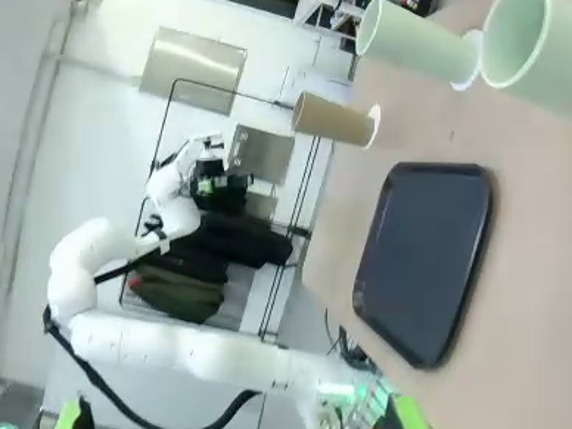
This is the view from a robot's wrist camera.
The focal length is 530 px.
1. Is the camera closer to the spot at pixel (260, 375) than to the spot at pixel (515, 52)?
No.
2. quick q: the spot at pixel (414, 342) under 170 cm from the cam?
Yes.
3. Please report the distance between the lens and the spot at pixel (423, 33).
Looks like 67.4 cm.
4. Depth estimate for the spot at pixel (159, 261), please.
Roughly 401.2 cm.
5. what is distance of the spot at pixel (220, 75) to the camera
About 419.4 cm from the camera.
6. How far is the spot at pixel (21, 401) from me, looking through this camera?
Depth: 419.4 cm.
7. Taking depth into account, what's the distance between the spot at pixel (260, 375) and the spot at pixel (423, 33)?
~74.0 cm
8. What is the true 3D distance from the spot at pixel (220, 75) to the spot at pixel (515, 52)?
401.2 cm or so.
